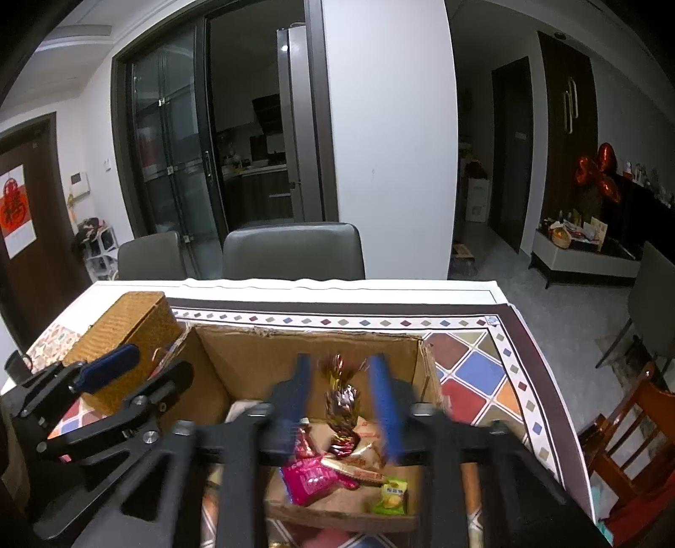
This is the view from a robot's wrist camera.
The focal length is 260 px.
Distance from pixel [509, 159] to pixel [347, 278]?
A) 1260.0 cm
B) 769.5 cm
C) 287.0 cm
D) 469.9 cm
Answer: C) 287.0 cm
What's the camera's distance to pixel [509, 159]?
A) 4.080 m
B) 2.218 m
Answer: B) 2.218 m
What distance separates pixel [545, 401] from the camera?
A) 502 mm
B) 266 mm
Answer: B) 266 mm
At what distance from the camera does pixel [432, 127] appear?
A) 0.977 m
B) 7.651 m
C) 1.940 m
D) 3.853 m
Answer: A) 0.977 m
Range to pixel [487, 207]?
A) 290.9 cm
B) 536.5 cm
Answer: A) 290.9 cm
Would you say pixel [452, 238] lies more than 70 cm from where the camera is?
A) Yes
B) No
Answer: A) Yes
